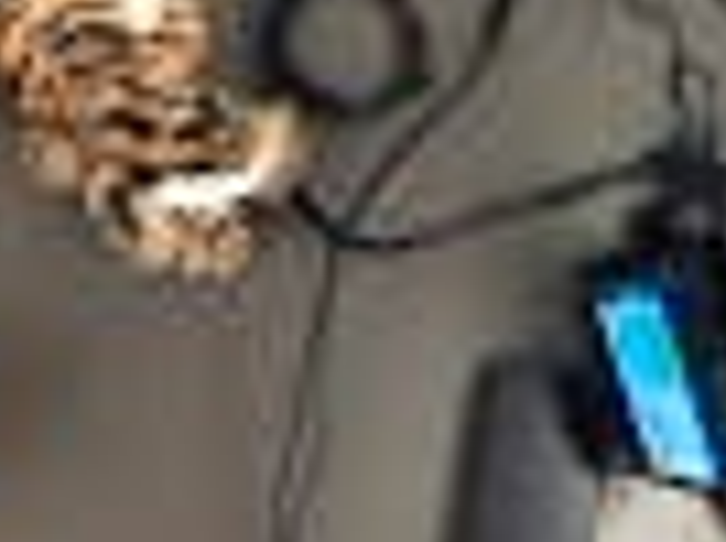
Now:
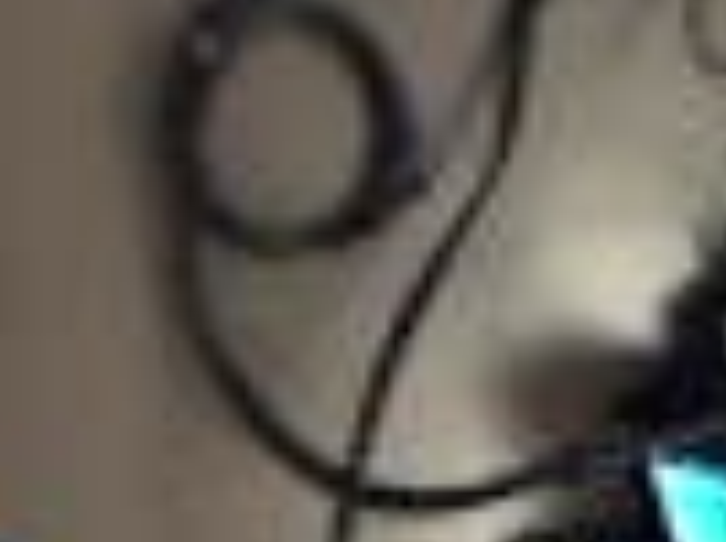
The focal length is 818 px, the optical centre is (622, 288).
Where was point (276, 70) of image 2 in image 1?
[333, 3]
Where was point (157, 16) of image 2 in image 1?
out of view
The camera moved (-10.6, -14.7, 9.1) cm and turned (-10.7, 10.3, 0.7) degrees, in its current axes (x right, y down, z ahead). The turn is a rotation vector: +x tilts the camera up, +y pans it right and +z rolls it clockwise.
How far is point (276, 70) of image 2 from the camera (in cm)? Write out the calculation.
Same point in image 1: (333, 3)
Lens distortion: too large to triangulate
Depth by eye ≈ 24.7 cm
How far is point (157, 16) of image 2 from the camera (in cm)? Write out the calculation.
Same point in image 1: out of view, so can't triangulate
Depth by eye ≈ 22.0 cm
